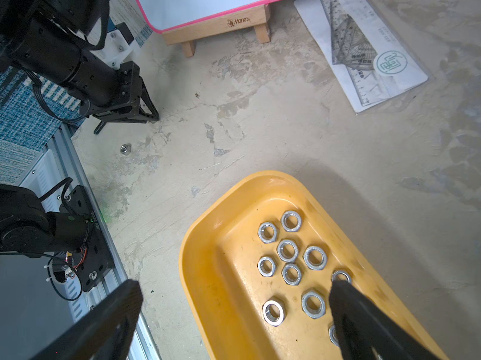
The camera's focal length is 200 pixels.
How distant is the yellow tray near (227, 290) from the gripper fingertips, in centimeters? About 18.5 cm
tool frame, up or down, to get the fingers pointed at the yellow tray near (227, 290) Down
